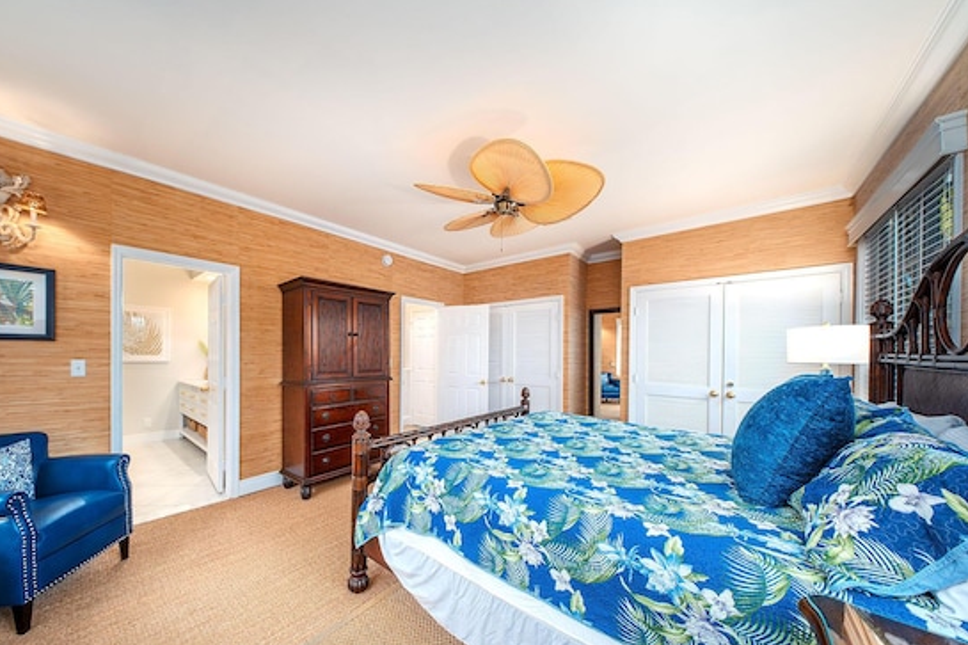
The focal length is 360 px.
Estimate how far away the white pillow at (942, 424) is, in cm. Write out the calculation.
Opposite edges: (914, 421), (965, 423)
Physical span ≈ 17.4 cm
Span in the image = sqrt((965 - 914)^2 + (423 - 421)^2) = 51 px
Distance = focal length * physical span / span in the image = 360 * 17.4 / 51 = 122.8 cm
